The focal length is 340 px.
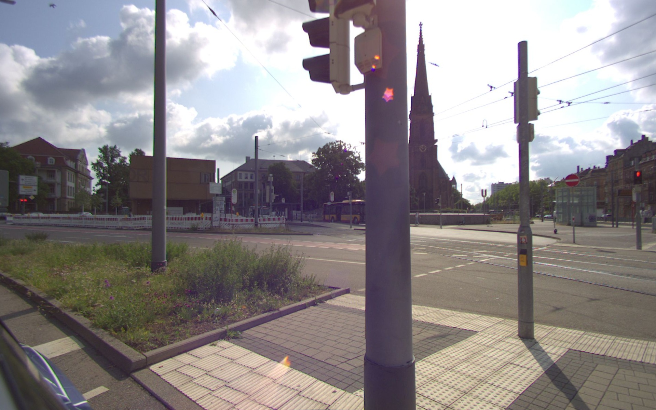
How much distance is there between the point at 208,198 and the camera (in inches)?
1576

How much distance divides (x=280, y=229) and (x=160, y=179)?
21.1 metres

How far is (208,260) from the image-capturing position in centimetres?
780

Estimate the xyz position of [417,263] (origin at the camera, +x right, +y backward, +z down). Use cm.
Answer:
(269, -973, 165)

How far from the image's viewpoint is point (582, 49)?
5.25ft

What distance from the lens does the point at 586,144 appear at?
63.5 inches

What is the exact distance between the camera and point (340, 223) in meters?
38.8

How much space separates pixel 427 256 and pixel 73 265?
963 cm

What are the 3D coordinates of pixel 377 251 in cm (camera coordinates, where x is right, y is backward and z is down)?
(202, -1258, 172)

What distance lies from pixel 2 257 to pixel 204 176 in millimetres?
31046

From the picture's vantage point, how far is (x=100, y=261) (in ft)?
28.5

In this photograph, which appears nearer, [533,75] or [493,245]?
[533,75]

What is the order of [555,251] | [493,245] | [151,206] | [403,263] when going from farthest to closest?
[151,206]
[493,245]
[555,251]
[403,263]

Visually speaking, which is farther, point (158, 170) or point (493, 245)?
point (158, 170)

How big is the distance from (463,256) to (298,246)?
6.51m

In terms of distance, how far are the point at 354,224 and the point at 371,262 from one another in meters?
27.4

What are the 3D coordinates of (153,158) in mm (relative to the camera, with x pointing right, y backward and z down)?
(-18730, -37591, -4868)

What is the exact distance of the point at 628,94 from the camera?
3389mm

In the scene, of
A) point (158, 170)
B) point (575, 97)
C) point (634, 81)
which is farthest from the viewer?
point (158, 170)

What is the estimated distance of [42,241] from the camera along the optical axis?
47.7 feet

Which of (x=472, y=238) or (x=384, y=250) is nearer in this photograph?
(x=384, y=250)

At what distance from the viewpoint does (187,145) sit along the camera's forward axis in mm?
6644

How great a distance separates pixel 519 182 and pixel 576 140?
11.3 inches
